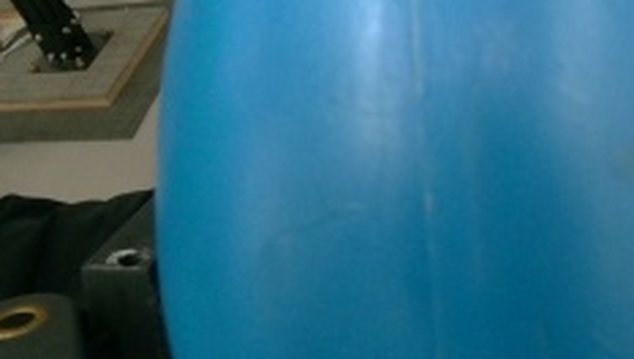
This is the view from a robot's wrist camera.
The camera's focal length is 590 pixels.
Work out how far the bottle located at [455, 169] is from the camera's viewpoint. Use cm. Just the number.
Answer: 4.8
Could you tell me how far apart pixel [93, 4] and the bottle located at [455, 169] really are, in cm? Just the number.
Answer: 208.8
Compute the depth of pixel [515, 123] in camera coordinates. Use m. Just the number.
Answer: 0.047
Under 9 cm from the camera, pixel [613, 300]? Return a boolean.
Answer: True
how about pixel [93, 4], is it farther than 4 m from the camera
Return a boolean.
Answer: False
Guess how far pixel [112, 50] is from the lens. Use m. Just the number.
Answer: 1.691
